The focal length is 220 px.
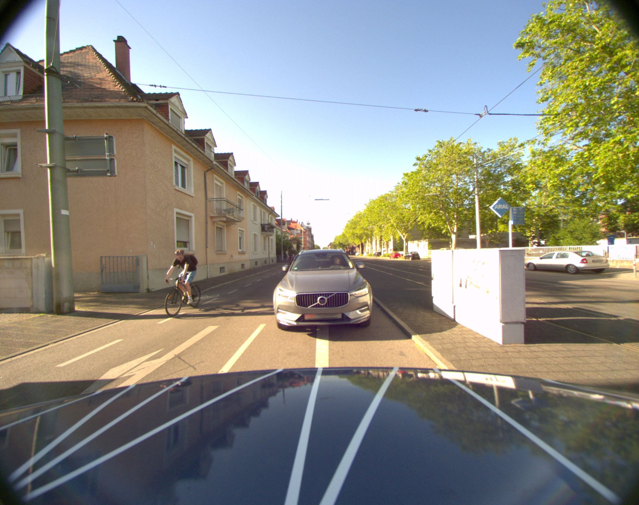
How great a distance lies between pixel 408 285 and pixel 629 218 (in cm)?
5190

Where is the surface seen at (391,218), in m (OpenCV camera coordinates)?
(15.29, -7.79, 48.35)

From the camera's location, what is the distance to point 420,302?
6672 millimetres

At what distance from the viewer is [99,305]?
7.41 m

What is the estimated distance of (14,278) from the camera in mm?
5799

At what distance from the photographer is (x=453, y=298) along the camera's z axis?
4.38 meters

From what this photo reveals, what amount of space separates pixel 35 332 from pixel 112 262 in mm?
4888

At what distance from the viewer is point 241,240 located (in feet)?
68.0

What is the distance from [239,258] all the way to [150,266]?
997 cm

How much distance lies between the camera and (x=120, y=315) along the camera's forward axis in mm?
6545

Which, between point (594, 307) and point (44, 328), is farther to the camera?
point (594, 307)

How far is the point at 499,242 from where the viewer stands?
3988 cm

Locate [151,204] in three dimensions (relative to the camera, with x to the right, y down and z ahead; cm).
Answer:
(-726, -216, 961)

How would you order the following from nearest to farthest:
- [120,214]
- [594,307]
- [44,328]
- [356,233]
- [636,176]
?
[44,328], [594,307], [120,214], [636,176], [356,233]

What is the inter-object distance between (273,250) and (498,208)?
27.8 m

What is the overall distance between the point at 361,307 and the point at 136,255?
9.96 m

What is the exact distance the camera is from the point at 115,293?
8852 millimetres

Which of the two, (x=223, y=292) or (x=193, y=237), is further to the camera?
(x=193, y=237)

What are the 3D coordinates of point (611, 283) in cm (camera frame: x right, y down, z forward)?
(1313, 129, 1012)

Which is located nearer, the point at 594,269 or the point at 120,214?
the point at 120,214

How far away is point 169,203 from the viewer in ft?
35.2

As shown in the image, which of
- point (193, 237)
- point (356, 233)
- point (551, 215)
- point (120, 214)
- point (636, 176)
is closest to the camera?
point (120, 214)

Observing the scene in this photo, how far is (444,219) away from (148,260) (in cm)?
3163
